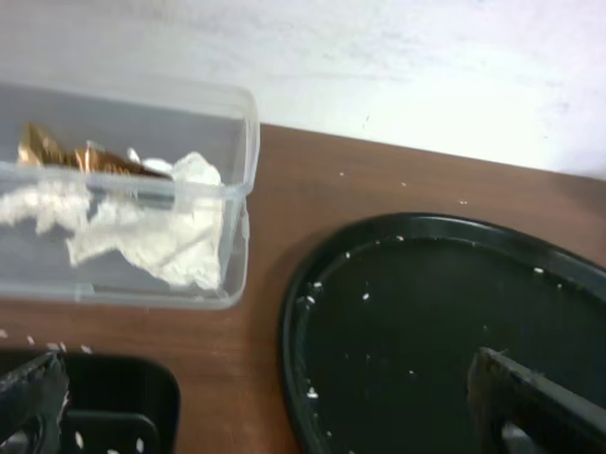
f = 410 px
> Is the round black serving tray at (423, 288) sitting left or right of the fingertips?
right
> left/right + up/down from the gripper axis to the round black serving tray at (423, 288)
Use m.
0.132 m to the right, 0.130 m down
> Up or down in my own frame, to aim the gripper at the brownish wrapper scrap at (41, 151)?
down
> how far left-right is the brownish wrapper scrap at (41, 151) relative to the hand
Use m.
0.207 m to the left
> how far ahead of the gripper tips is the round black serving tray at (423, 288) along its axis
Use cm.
around 22.6 cm
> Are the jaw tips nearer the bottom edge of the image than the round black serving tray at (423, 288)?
yes
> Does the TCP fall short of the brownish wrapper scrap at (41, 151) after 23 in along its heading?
no
